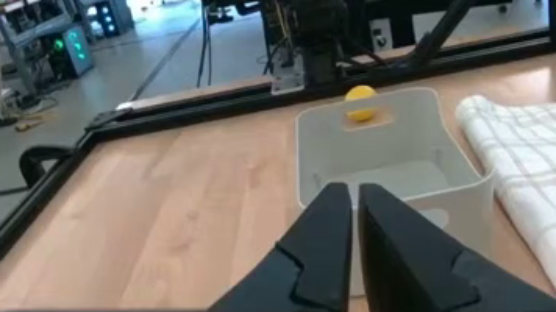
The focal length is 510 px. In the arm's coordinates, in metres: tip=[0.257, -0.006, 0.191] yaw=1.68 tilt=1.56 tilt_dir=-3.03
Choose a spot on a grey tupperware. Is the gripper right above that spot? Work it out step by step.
Grey tupperware: pixel (397, 153)
Going straight down, the gripper lands: below the image
Error right in the image ≈ 0.044 m
Error up in the image ≈ 0.377 m
Image right, in the arm's axes = (cos(yaw), sin(yaw)) = (cos(1.68), sin(1.68)) = (-0.109, 0.994)
Image up, in the arm's axes = (-sin(yaw), cos(yaw)) = (-0.994, -0.109)
Move = error right × image right + error up × image up = 0.044 × (-0.109, 0.994) + 0.377 × (-0.994, -0.109) = (-0.380, 0.003) m
New position = tip + move = (0.257, -0.006) + (-0.380, 0.003) = (-0.123, -0.003) m
Length of the move = √((-0.380)² + 0.003²) = 0.380 m
Lined up (within 0.02 m)? 0.380 ≥ 0.02, so no
